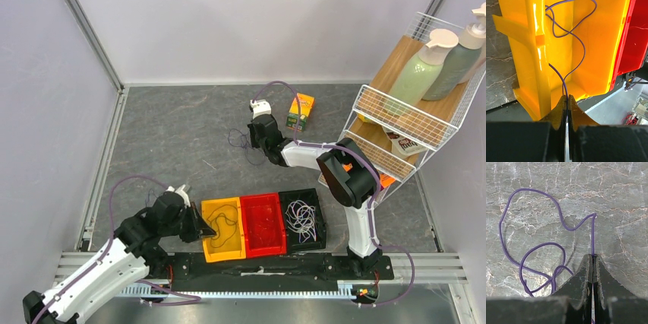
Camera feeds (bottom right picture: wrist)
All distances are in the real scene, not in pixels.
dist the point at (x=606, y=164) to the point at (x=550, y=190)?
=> 6.1 cm
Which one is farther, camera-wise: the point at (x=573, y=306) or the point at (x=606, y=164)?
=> the point at (x=606, y=164)
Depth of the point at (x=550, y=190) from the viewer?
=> 20.7 cm
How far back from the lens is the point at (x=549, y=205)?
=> 20.5 cm
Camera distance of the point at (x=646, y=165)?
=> 19.1 cm
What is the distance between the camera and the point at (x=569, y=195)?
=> 20.2 cm
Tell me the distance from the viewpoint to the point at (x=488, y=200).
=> 21.8 cm
